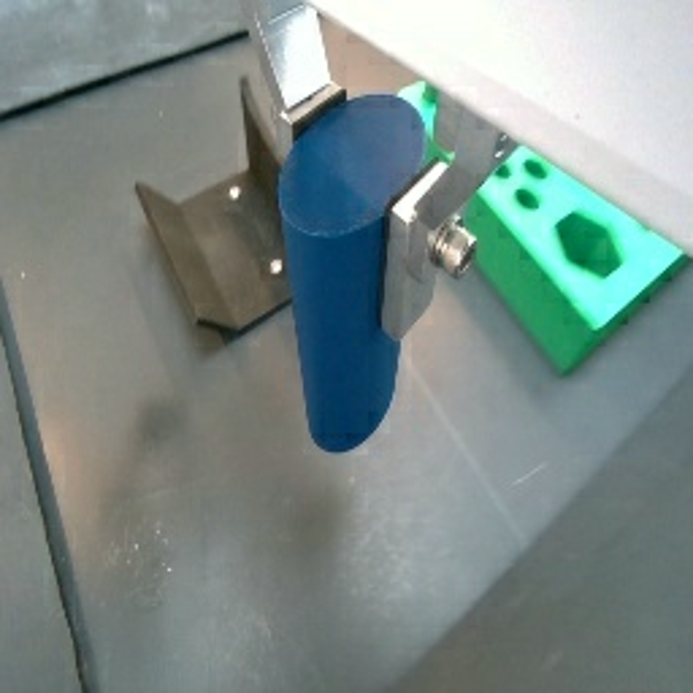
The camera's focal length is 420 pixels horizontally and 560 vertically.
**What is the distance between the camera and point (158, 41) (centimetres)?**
The distance from the camera to point (158, 41) is 46.0 cm.

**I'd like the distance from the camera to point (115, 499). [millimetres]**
The distance between the lens and point (115, 499) is 271 mm.

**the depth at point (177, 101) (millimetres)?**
Looking through the camera, point (177, 101) is about 442 mm away.

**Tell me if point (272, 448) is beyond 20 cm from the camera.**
Yes.

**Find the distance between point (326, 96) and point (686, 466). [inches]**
The 3D distance between point (326, 96) and point (686, 466) comes to 11.1 in.

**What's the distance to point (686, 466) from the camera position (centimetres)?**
Point (686, 466) is at a depth of 26.3 cm.

